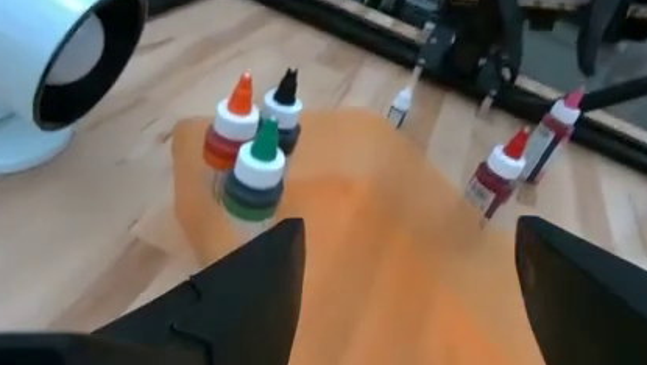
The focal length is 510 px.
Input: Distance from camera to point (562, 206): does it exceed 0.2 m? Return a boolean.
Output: true
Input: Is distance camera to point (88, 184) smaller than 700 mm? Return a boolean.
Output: true
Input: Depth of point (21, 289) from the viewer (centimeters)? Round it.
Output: roughly 31 cm
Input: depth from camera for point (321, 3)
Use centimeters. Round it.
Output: roughly 79 cm
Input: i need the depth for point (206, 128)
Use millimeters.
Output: roughly 352 mm
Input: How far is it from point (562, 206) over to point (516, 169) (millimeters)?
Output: roughly 207 mm
